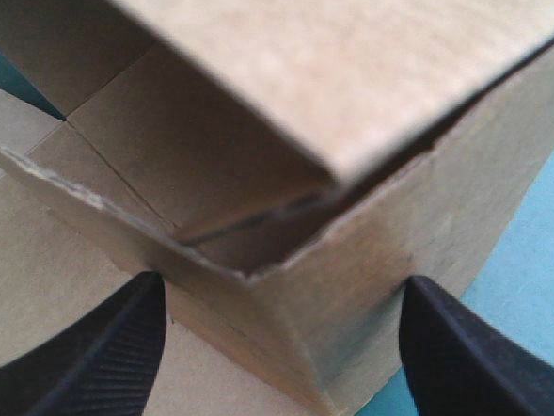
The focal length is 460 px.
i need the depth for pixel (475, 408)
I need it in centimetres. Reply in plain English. Maybe 8.2 centimetres.
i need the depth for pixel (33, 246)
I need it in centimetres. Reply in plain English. Maybe 30.7 centimetres.
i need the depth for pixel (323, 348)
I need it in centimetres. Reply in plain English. Maybe 11.0 centimetres.
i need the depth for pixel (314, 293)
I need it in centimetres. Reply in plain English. Maybe 8.2 centimetres.
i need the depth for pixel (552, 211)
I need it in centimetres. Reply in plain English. Maybe 24.4 centimetres.
